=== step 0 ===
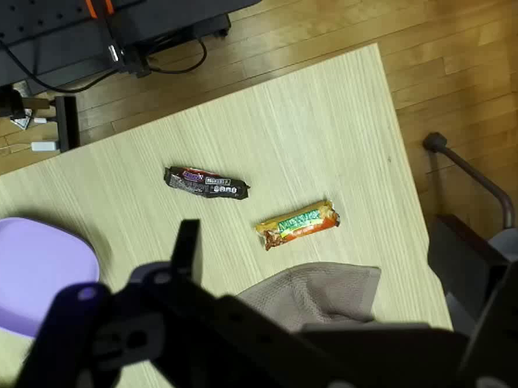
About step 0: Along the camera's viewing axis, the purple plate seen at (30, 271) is 64.8 centimeters out.
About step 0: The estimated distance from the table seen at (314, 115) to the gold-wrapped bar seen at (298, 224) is 16.9 centimeters.
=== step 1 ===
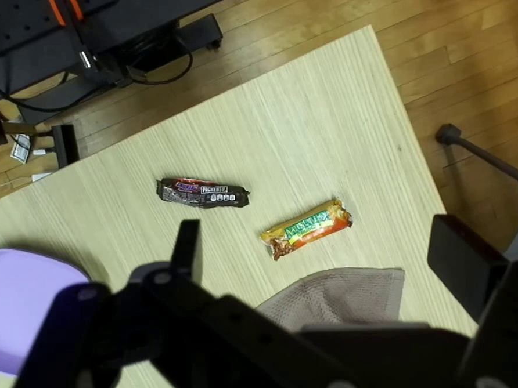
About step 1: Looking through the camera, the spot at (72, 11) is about 46.9 centimeters away.
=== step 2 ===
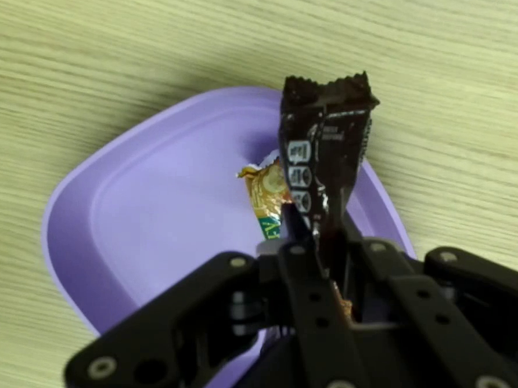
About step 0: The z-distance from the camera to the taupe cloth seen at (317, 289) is 69.7 centimeters.
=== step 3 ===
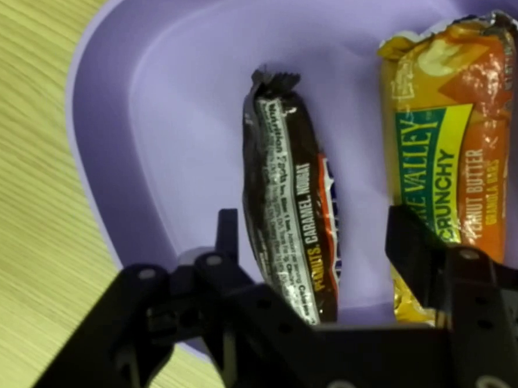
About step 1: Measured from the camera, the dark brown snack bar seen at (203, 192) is 57.5 centimeters away.
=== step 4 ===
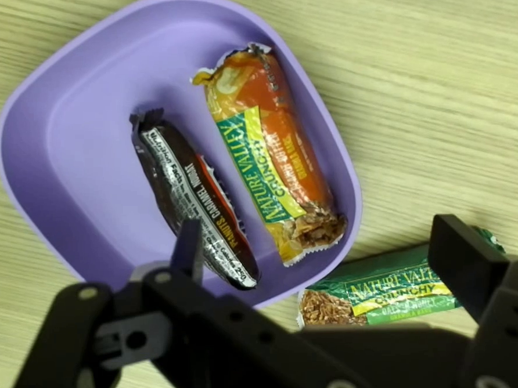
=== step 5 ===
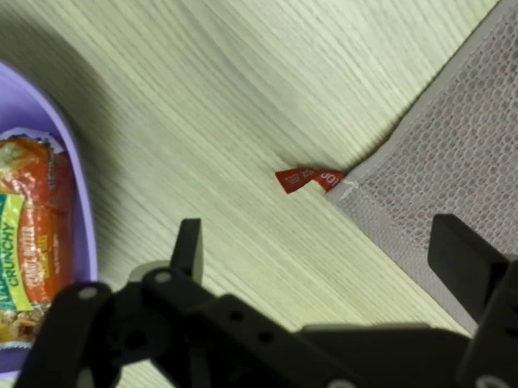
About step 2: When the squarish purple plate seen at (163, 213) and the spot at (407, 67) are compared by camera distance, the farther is the squarish purple plate seen at (163, 213).
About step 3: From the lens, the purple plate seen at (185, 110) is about 19.4 centimeters away.
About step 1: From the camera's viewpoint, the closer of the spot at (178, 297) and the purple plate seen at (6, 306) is the spot at (178, 297).
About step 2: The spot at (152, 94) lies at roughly 21.9 centimeters from the camera.
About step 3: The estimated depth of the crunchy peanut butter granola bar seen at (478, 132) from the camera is 14.8 centimeters.
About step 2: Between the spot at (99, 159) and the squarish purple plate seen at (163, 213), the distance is 5.6 centimeters.
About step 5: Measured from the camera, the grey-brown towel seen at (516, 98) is 23.3 centimeters away.
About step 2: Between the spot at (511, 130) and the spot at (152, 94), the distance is 18.3 centimeters.
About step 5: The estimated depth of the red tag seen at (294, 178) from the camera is 22.6 centimeters.
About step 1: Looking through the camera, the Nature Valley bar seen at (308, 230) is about 59.8 centimeters away.
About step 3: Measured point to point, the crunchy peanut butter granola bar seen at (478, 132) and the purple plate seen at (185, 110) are 11.9 centimeters apart.
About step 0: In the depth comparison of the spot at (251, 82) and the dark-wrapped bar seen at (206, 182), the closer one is the dark-wrapped bar seen at (206, 182).
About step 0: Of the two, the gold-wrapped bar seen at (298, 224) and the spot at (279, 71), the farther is the spot at (279, 71).
